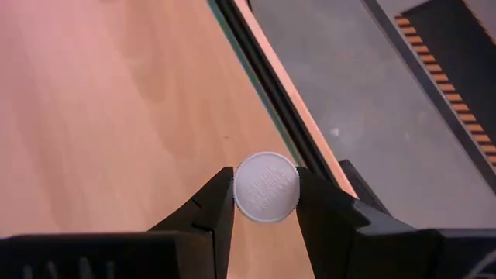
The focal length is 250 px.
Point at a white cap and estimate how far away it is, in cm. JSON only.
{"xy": [266, 182], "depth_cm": 9.5}
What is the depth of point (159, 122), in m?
0.188
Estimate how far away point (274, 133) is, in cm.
19.5
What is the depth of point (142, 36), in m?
0.202
